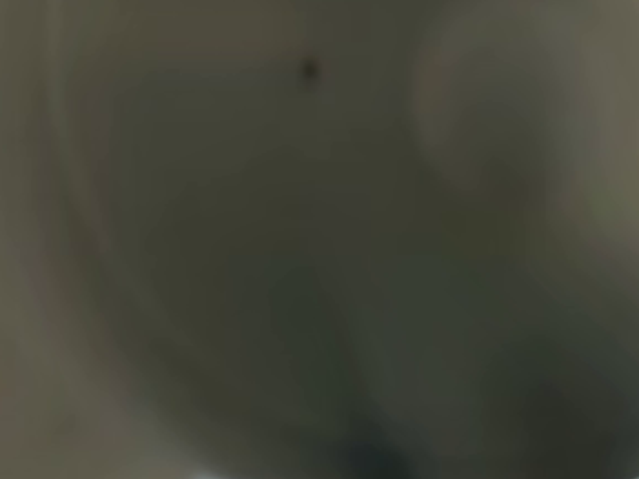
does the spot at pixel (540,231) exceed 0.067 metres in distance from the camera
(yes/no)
yes

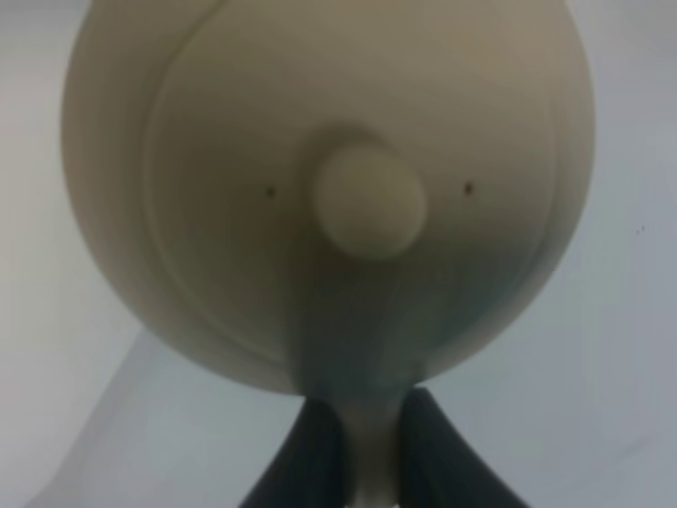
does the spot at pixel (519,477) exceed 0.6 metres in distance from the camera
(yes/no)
no

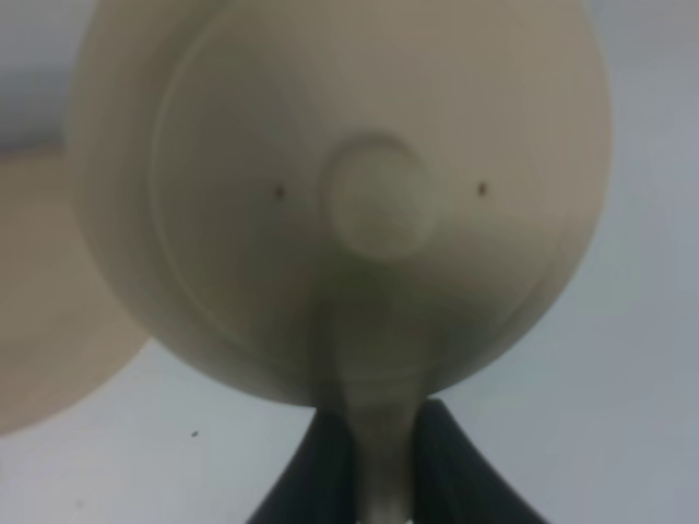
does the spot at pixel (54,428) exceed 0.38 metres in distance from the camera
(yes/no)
no

